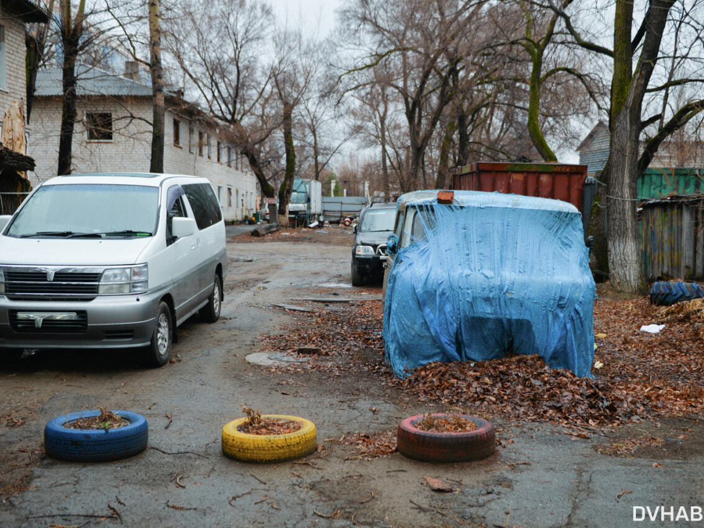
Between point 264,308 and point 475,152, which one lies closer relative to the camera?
point 264,308

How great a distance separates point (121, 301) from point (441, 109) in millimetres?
24319

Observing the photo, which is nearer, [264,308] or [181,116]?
[264,308]

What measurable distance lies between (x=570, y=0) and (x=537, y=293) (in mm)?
11775

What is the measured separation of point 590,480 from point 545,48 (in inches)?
750

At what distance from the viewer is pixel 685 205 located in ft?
41.4

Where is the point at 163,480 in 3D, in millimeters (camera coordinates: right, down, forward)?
(-1182, 1361, 4125)

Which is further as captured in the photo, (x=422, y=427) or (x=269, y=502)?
(x=422, y=427)

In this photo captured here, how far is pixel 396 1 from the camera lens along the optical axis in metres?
26.7

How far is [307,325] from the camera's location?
33.6 feet

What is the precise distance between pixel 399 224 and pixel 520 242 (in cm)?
204

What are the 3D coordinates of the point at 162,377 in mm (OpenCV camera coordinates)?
(-1975, 1176, 6823)

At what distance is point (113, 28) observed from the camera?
17256mm

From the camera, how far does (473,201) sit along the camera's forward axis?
727cm

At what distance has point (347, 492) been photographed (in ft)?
12.9

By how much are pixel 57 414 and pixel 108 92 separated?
31009mm

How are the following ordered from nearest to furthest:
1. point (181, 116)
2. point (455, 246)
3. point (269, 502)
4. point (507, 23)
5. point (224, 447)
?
point (269, 502) < point (224, 447) < point (455, 246) < point (507, 23) < point (181, 116)

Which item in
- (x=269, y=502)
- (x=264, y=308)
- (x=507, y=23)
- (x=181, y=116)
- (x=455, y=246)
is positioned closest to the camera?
(x=269, y=502)

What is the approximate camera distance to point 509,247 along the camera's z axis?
6741 mm

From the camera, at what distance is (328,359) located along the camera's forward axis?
7803mm

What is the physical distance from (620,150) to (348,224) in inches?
1558

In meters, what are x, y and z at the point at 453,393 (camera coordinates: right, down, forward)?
(0.92, 1.18, 5.97)

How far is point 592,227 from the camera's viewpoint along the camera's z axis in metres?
15.9
